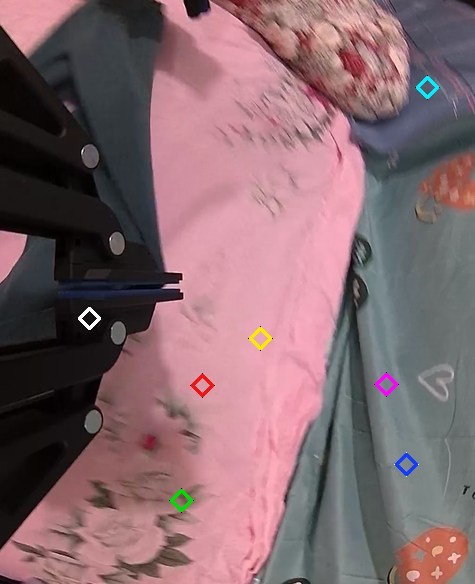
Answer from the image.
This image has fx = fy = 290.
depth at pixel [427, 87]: 453 mm.
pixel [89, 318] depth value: 73 mm.
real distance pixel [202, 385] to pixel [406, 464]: 259 mm.
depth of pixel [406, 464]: 247 mm.
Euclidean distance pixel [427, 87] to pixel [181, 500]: 928 mm.
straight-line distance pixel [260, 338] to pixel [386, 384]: 176 mm.
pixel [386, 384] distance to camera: 317 mm.
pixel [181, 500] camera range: 238 mm.
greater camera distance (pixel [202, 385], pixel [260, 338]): Pixel [260, 338].
